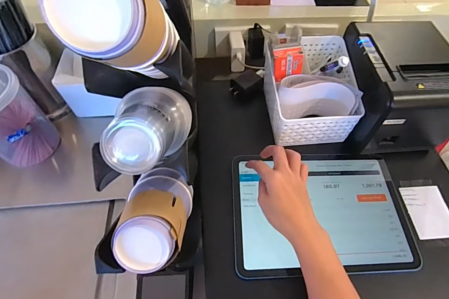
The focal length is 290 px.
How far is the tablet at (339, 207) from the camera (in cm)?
41.8
